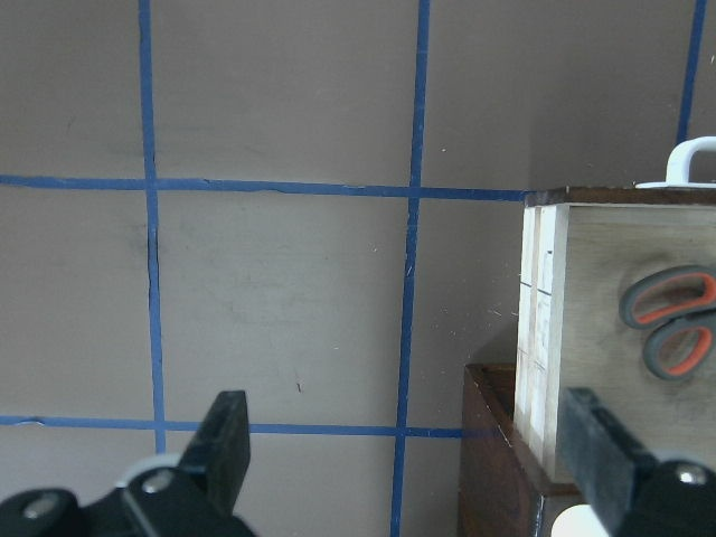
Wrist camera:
L/R of the scissors w.r.t. gripper: right
sideways offset of the handle at x=675, y=276 from fingertips: right: 20.3 cm
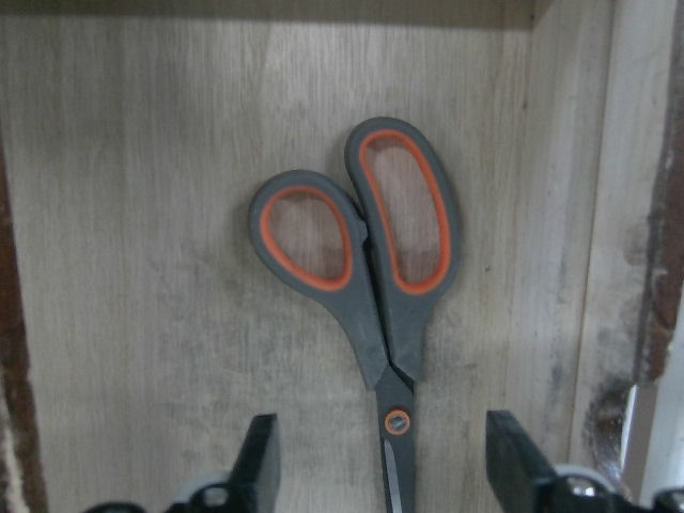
L/R of the handle at x=407, y=304 w.r.t. gripper: right
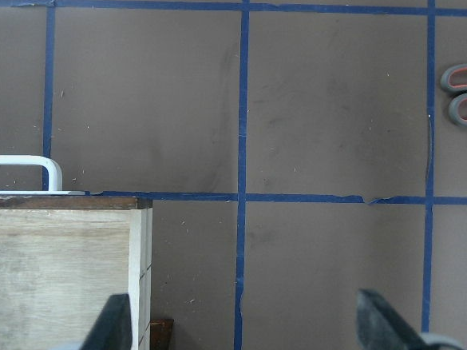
L/R of the handle at x=54, y=171 w.r.t. gripper: left
